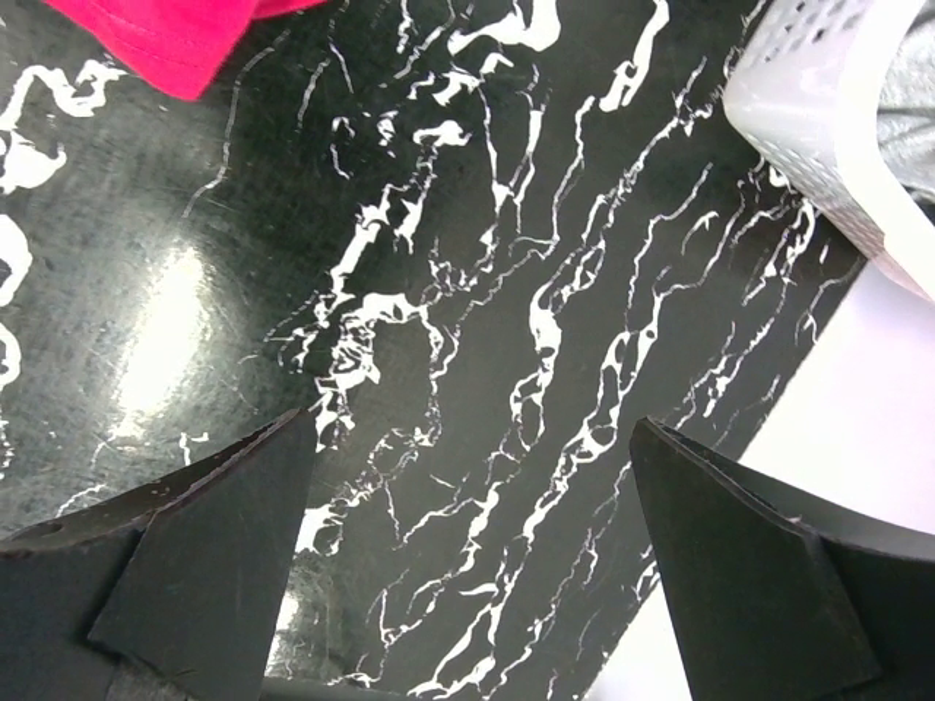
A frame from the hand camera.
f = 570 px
Which side of centre would the grey garment at pixel (907, 98) appear on in a copy of this photo wrongly mirrored left-to-right twice, left or right?
right
After a quarter turn to the right, which edge would the red cloth at pixel (177, 43) be closer to, the top or bottom?
top
Turned upside down by a half turn, would the image show the grey garment at pixel (907, 98) in its right half?
no
Sorting the image centre and the red cloth at pixel (177, 43) by x ascending, which comes first, the centre or the object?
the object
